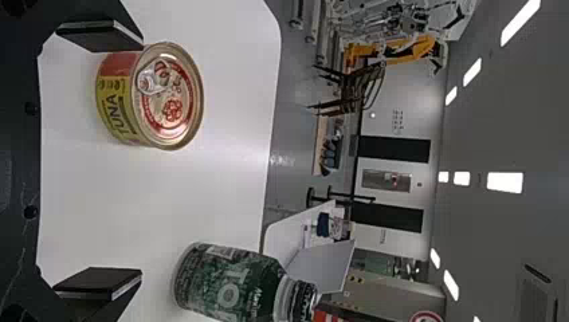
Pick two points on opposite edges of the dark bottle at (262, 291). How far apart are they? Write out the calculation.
True size ≈ 13.2 cm
Endpoints: (176, 274), (314, 302)
Size in pixels = √((314 - 176)² + (302 - 274)²) = 141 px
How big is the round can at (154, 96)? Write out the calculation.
True size ≈ 7.8 cm
Endpoints: (97, 96), (203, 96)
Size in pixels = 203 - 97 = 106 px
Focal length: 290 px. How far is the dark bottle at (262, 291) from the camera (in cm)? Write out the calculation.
Depth = focal length × true size / size in pixels = 290 × 13.2 / 141 = 27.1 cm
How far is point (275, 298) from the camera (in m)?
0.252
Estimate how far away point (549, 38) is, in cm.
352.6
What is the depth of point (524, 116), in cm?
390.3
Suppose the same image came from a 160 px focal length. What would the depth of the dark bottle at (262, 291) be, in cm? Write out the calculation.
Depth = focal length × true size / size in pixels = 160 × 13.2 / 141 = 15.0 cm
